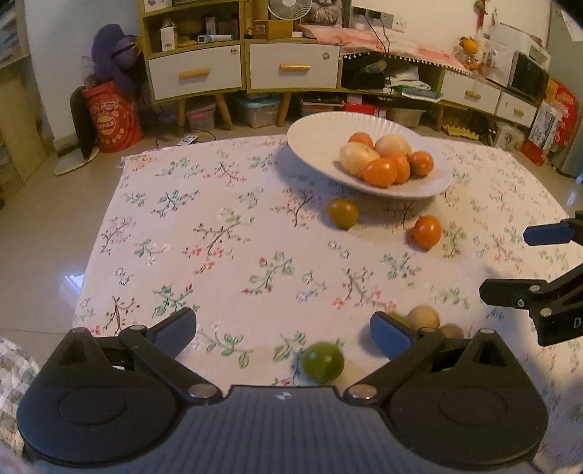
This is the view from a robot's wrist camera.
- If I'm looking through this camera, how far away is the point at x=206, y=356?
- Approx. 17.5 cm.
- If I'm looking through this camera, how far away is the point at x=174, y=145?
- Approx. 101.6 cm.
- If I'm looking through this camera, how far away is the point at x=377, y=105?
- Approx. 105.8 cm.
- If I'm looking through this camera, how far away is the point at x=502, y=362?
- Approx. 6.2 cm.
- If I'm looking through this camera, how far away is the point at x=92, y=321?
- Approx. 18.1 cm.
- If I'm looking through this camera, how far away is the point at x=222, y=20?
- Approx. 79.1 cm.
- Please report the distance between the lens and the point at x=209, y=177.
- Approx. 31.1 cm.
